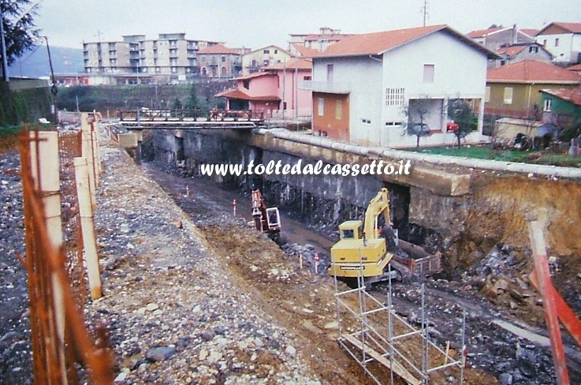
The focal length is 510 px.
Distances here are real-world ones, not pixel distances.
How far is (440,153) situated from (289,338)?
52.9 feet

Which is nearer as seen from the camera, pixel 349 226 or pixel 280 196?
pixel 349 226

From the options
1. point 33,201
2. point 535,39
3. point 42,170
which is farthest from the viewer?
point 535,39

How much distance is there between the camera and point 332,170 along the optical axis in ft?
77.6

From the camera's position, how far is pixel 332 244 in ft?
68.9

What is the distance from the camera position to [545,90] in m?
25.3

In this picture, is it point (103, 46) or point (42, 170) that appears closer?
point (42, 170)

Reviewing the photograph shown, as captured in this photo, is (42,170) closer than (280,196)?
Yes

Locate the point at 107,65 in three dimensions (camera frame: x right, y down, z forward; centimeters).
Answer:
(-2837, -1975, 7943)

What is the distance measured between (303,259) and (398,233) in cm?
501

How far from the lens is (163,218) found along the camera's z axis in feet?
47.9

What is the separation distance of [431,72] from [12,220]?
20215 mm

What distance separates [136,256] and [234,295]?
8.70ft

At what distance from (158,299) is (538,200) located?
12222 mm

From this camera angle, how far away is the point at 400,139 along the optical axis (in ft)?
82.1

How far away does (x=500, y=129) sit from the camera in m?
24.8

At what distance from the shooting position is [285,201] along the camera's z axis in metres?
27.4

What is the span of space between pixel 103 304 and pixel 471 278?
11.3 m

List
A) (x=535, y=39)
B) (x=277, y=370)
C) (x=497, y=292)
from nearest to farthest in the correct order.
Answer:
(x=277, y=370) → (x=497, y=292) → (x=535, y=39)

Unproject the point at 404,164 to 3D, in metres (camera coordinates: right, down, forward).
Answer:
(4.43, -1.09, 19.76)

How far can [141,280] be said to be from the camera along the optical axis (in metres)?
9.76

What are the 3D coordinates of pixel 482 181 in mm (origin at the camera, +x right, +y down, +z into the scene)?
(6504, -386, 17082)

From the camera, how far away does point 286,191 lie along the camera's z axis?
1083 inches
